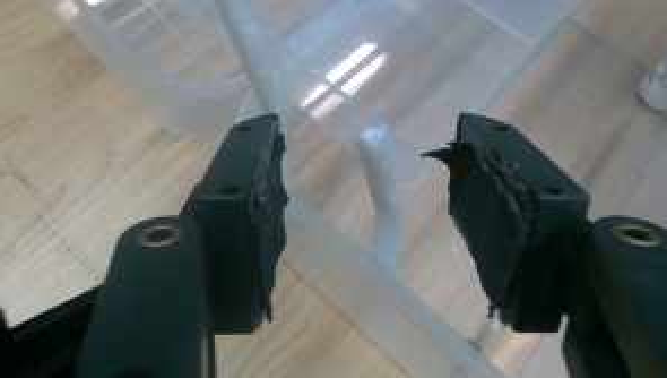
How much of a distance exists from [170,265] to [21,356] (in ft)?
0.07

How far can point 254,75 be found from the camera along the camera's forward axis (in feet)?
0.57

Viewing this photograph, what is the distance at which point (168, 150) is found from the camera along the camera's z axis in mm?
305

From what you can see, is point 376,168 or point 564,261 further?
point 376,168

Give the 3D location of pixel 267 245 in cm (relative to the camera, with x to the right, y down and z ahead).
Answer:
(-1.2, 1.0, 9.0)

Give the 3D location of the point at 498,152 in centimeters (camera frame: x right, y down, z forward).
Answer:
(3.2, -0.7, 9.6)

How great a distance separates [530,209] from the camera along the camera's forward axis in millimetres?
82

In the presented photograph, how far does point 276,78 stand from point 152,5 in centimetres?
22.9

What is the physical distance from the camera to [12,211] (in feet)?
0.91

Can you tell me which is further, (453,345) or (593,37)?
(593,37)

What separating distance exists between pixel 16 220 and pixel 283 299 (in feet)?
0.52

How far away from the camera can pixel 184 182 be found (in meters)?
0.30

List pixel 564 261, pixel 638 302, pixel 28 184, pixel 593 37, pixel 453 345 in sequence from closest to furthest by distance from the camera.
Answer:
pixel 638 302, pixel 564 261, pixel 453 345, pixel 28 184, pixel 593 37

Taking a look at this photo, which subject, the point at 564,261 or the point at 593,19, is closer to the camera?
the point at 564,261

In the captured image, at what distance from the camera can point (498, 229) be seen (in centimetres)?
9.1

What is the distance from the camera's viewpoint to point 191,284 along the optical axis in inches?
2.56

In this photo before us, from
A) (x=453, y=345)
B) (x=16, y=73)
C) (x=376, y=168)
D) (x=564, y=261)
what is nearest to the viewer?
(x=564, y=261)

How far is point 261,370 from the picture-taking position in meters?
0.26

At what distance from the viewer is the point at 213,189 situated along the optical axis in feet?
0.27

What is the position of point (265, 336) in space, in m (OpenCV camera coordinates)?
(-0.036, 0.078, 0.265)

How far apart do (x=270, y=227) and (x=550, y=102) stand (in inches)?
12.65

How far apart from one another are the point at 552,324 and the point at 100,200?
0.27m
